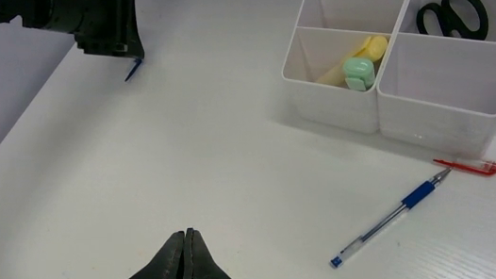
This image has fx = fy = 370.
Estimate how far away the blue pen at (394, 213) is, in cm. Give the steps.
True span ≈ 13.8 cm
Edges: (331, 265), (451, 168)
Span in the image = √((451 - 331)² + (265 - 168)²) = 154 px
Depth = focal length · true span / span in the image = 370 · 13.8 / 154 = 33.2 cm
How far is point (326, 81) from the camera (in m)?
0.387
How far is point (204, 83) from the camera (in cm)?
52.4
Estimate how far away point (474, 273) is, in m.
0.294
